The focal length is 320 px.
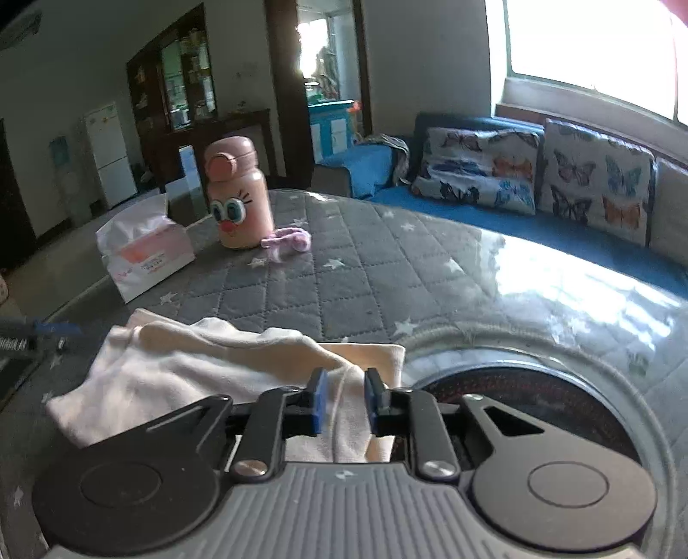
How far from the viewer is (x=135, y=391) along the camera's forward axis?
208 millimetres

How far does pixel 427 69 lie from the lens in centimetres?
148.3

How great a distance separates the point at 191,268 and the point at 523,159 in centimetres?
152.9

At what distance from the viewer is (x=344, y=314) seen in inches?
12.15

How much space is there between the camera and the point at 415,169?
5.168 feet

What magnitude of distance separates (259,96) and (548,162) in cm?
223.9

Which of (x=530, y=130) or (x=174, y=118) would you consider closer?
(x=530, y=130)

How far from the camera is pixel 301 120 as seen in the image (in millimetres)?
2397

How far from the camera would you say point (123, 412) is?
19.1 cm

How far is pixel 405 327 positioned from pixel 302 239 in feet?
0.607

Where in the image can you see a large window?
[594, 47]

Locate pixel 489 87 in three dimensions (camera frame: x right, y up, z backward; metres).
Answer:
(0.814, 1.176, -1.369)

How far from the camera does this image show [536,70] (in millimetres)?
1582

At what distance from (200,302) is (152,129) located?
4611 millimetres

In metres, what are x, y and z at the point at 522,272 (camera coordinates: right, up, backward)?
(0.213, 0.030, -0.339)

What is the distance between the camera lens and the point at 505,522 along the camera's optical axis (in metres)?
0.038

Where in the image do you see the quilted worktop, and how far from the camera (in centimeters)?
[344, 275], 36.1 centimeters

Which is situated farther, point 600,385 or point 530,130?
point 530,130

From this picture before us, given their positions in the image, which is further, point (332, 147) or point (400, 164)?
point (332, 147)
